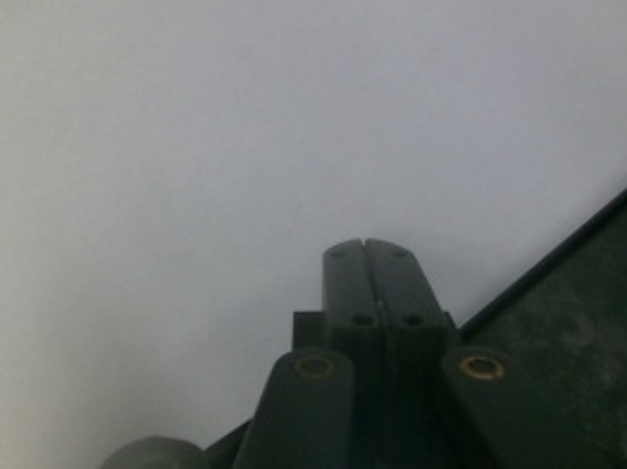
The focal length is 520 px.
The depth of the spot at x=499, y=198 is 0.114 metres.
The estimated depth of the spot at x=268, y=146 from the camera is 0.130 metres.
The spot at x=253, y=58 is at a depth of 0.139 metres.
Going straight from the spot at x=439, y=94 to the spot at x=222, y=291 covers 0.070 metres.
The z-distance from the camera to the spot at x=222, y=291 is 0.122 metres.
